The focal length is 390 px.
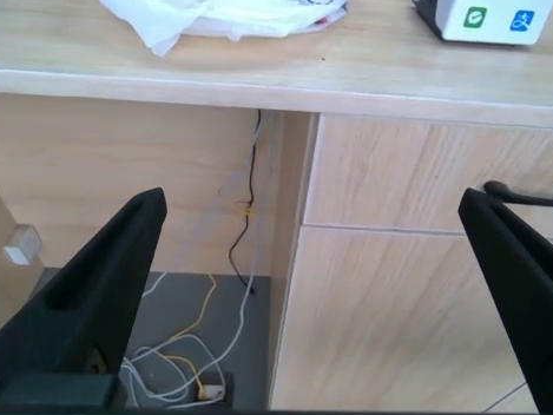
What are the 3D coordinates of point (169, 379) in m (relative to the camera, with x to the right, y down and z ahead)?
(-0.297, 0.476, 1.062)

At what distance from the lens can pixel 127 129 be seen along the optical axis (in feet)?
2.943

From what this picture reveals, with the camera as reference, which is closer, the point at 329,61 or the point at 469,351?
the point at 329,61

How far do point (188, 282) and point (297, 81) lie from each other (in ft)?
3.446

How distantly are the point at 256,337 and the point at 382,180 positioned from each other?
0.908 m

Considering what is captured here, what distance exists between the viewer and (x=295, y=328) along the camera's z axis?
1.834 feet

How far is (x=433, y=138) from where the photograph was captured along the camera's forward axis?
1.026 feet

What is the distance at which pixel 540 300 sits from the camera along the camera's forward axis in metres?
0.089

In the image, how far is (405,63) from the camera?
31.5 centimetres

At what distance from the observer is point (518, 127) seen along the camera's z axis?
0.305m

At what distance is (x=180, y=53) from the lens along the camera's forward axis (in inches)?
12.35

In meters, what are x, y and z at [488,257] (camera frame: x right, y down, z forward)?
(0.065, 0.015, 0.116)

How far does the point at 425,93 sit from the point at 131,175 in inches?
33.72

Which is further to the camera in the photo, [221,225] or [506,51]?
[221,225]

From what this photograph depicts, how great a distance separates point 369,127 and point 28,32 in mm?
299

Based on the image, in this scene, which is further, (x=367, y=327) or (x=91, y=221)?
(x=91, y=221)

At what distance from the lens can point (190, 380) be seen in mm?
1063
